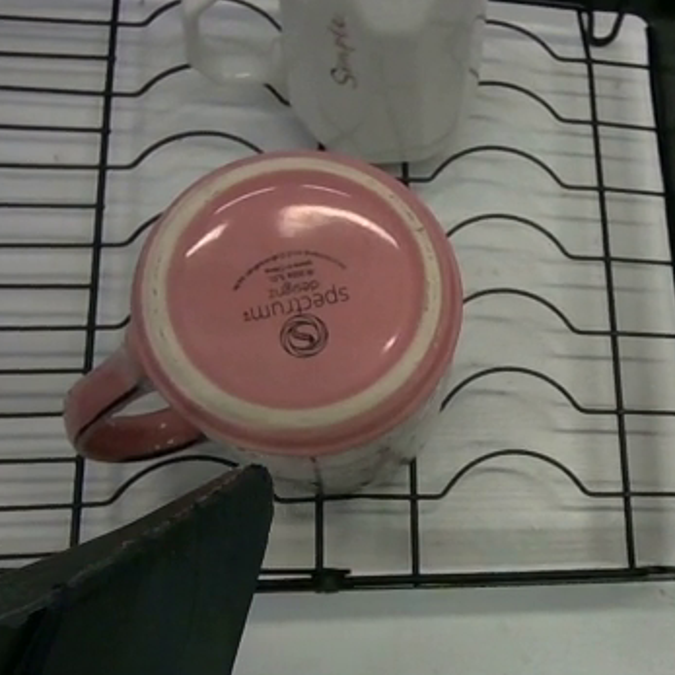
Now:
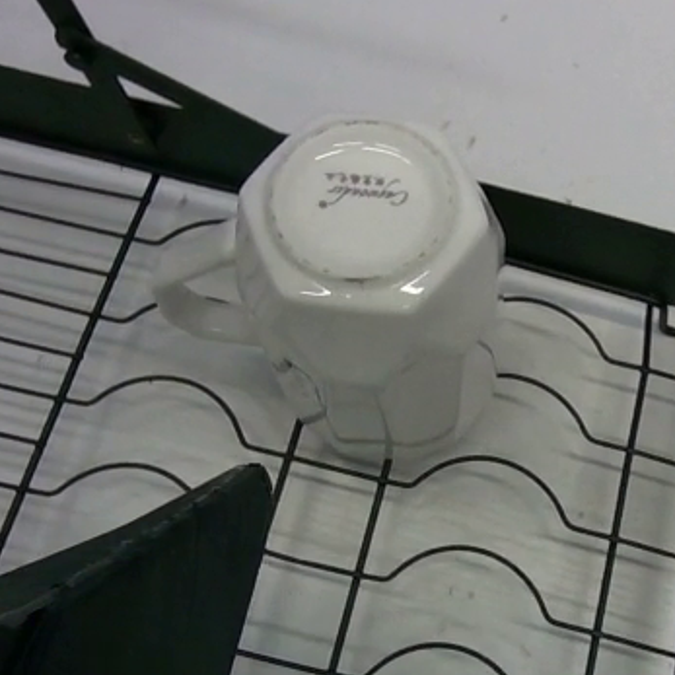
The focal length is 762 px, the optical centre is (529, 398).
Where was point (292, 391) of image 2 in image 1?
[325, 89]
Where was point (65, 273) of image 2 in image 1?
[64, 63]
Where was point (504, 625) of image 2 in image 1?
[525, 281]
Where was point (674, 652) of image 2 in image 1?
[659, 276]
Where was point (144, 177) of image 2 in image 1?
out of view
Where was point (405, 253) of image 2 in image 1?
out of view
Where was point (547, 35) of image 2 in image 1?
out of view
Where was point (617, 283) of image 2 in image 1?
out of view
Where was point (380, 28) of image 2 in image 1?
out of view
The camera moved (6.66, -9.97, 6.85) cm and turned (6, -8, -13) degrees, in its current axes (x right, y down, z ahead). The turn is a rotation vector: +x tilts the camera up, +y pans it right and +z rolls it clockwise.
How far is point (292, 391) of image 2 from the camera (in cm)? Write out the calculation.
In image 1: (325, 89)
Lens distortion: small
Corrected for the turn = (325, 89) rotated by (-6, 8, 13) degrees = (501, 160)
Disparity in y = 160 - 391 = -231 px
Pixels from centre = 160 - 398 = -238 px
Depth = (focal length × move down - pixels from centre × move ahead) / disparity = (762 × (-9.97) - (-238) × 6.85) / (-231) = (-7597.14 - (-1630.3)) / (-231) = -5966.84 / (-231) = 25.8 cm
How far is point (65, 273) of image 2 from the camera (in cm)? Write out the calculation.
In image 1: (64, 63)
Lens distortion: too large to triangulate
Depth ≈ 30.7 cm
